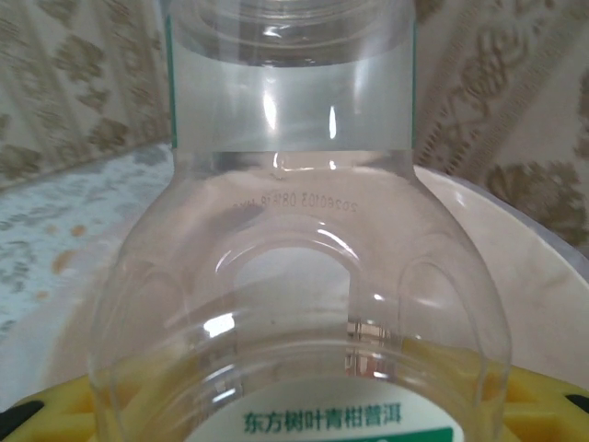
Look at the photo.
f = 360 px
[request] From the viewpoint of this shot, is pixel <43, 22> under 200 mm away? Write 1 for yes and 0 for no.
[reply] 0
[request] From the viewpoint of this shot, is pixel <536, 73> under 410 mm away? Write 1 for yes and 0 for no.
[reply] 1
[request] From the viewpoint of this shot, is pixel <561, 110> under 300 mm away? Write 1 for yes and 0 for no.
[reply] 1
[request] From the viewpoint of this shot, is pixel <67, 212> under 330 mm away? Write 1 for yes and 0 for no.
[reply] 0
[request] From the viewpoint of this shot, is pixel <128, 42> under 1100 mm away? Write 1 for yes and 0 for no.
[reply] 1
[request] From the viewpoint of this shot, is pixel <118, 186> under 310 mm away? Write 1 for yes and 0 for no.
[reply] 0
